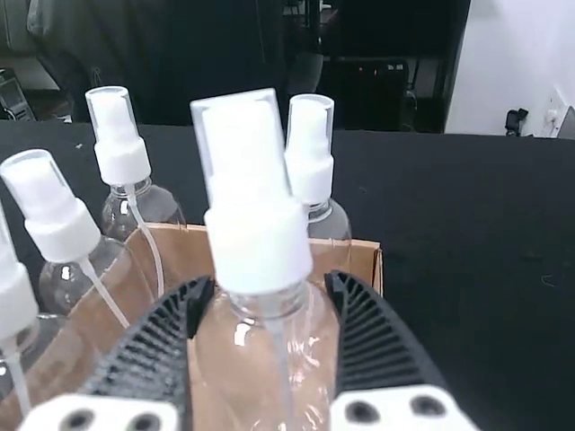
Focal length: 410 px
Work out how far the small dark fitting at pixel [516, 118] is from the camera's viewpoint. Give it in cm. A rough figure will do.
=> 139 centimetres
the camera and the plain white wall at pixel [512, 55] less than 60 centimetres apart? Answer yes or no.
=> no
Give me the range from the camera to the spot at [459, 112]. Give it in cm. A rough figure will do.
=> 159 centimetres
